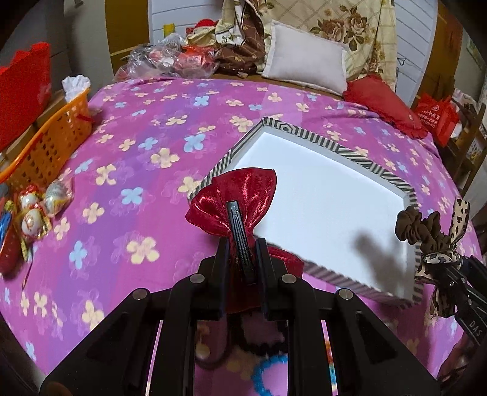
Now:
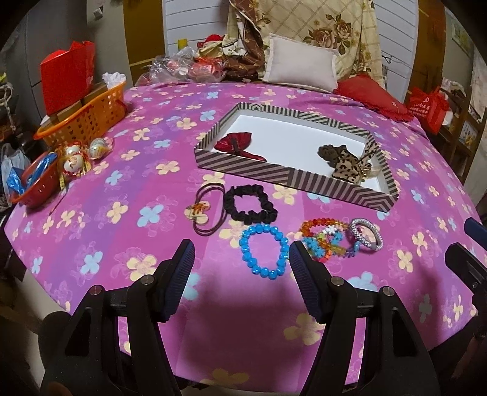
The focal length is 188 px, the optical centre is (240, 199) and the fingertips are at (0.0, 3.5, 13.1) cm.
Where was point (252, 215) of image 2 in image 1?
[265, 347]
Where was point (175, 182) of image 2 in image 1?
[156, 284]
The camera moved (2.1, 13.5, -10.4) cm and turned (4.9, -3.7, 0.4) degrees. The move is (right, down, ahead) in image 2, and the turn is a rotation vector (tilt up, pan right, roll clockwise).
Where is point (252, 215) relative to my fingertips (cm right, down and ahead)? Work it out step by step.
Match in image 1: (265, 347)
Lens distortion: too large to triangulate
Depth by eye: about 22.5 cm
Right of the camera = (x - centre x) * depth / focal length = (252 - 240) * 22.5 / 188 = 1.4 cm
Down from the camera = (y - centre y) * depth / focal length = (215 - 199) * 22.5 / 188 = 1.9 cm
Offset = (right, down, depth) - fingertips = (1.4, 1.9, 22.5) - (0.0, 3.5, 13.1) = (1.4, -1.6, 9.4) cm
Would the fingertips close on that exact spot? no
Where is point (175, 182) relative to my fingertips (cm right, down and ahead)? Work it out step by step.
Match in image 1: (156, 284)
Lens distortion: too large to triangulate
Depth by eye: about 27.9 cm
Right of the camera: about -10.1 cm
Down from the camera: about -2.6 cm
Offset = (right, down, depth) - fingertips = (-10.1, -2.6, 27.9) - (0.0, 3.5, 13.1) = (-10.1, -6.1, 14.8) cm
Would the fingertips close on that exact spot? no
